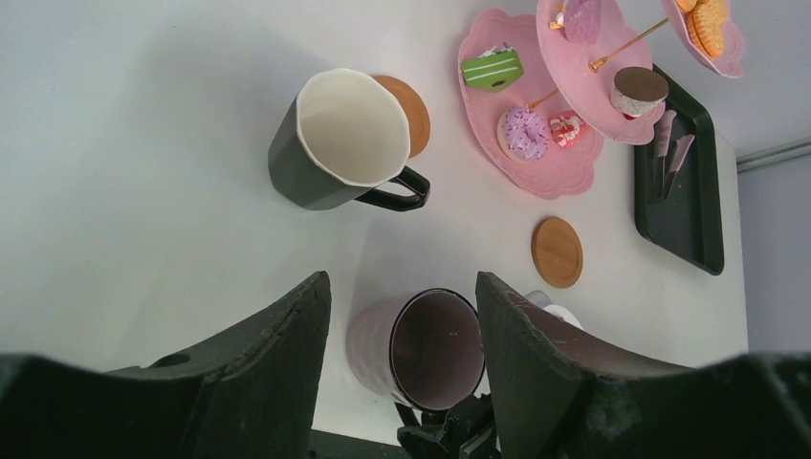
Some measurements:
**Which half of the frame is the worse place to drop a tool that must not touch the coaster seen at 556,241, left or right?**
right

**From the camera's view, which way, left or right, would the gripper need to slide to meet the sprinkled doughnut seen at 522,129?**
right

